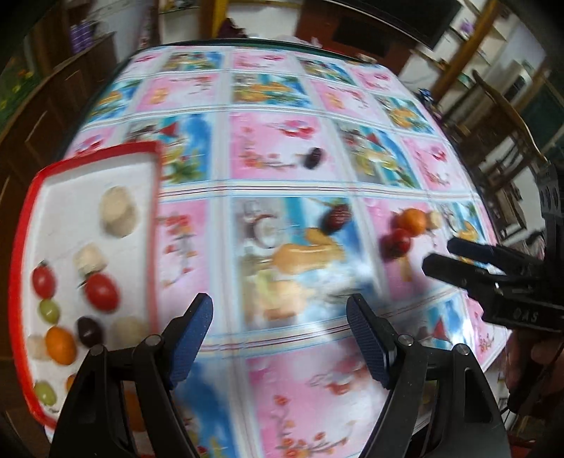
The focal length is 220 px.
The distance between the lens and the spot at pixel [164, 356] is 6.5 cm.
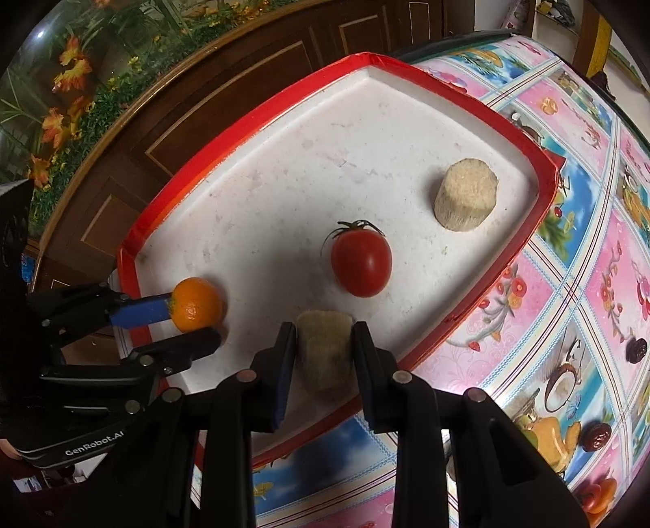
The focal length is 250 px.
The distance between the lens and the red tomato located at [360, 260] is 11.4 cm.
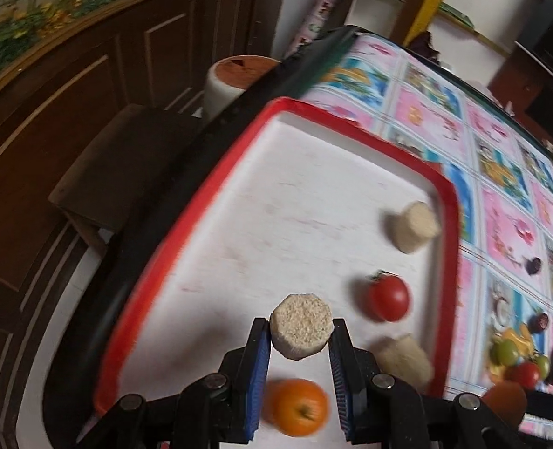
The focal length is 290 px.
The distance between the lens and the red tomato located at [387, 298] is 17.4 cm.
